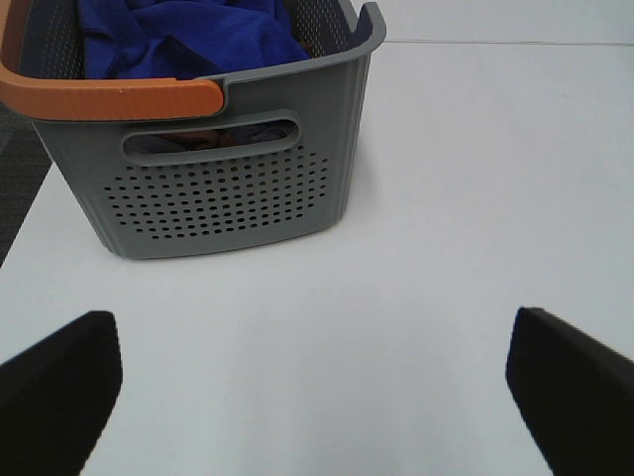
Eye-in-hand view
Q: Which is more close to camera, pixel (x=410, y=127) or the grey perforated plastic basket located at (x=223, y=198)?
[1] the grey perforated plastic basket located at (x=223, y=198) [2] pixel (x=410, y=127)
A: 1
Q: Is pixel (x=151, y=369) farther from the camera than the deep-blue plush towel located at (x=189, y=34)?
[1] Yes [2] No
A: 2
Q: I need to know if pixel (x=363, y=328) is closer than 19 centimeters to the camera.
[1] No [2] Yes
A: 1
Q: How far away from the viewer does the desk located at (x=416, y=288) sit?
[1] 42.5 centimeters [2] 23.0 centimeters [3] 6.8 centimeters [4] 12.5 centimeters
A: 1
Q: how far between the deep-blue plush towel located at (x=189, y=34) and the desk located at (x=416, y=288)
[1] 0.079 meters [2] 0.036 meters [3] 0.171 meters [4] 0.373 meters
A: 4
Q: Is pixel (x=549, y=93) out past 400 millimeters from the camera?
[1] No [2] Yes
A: 2
